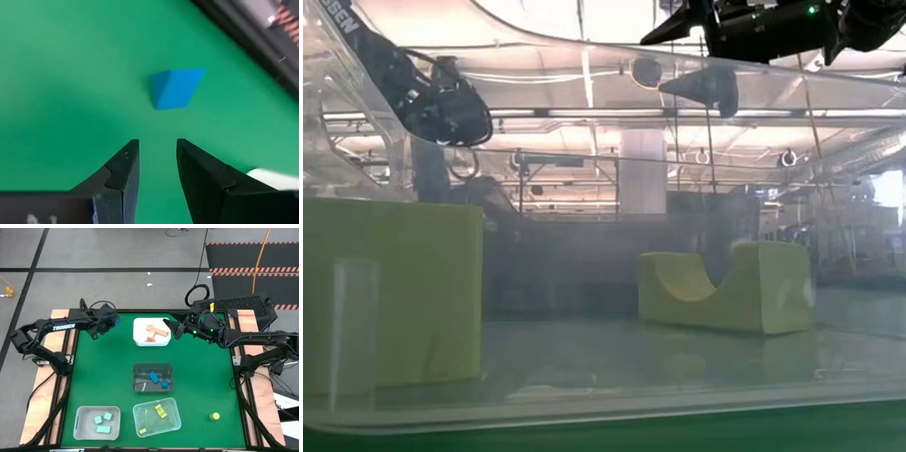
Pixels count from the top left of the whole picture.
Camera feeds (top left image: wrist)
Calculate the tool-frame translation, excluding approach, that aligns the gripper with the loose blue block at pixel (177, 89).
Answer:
2 centimetres right, then 2 centimetres up.
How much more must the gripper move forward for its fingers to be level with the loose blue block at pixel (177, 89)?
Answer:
6 centimetres.
